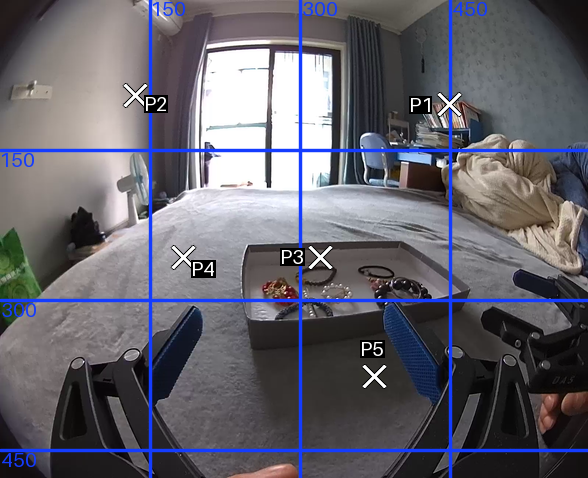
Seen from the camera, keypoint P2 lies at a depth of 1.3m.
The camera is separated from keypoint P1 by 1.3m.
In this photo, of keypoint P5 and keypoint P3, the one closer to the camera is keypoint P5.
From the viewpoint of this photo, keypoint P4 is 0.4m away.
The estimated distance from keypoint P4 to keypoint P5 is 0.4m.
